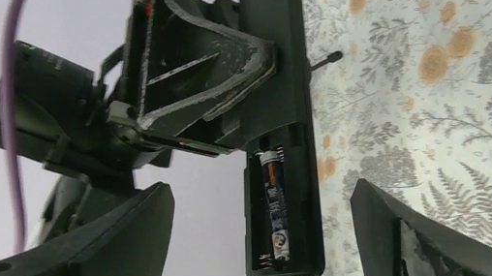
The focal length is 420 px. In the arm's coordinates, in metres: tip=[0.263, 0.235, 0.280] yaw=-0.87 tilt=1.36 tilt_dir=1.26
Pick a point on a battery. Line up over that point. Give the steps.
Battery: pixel (270, 157)
Spot straight below the gripper: (291, 191)
Offset right in the picture ≈ -0.013 m
Offset up in the picture ≈ 0.014 m
Picture right, in the arm's axes = (cos(yaw), sin(yaw)) = (cos(-0.87), sin(-0.87)) = (0.645, -0.764)
Picture up, in the arm's axes = (-sin(yaw), cos(yaw)) = (0.764, 0.645)
Move = offset right × picture right + offset up × picture up = -0.013 × (0.645, -0.764) + 0.014 × (0.764, 0.645) = (0.002, 0.019) m
Goal = tip + move = (0.263, 0.235) + (0.002, 0.019) = (0.265, 0.254) m
Distance to move = √(0.002² + 0.019²) = 0.019 m
Lined up to begin with (within 0.02 m)? 0.019 < 0.02, so yes
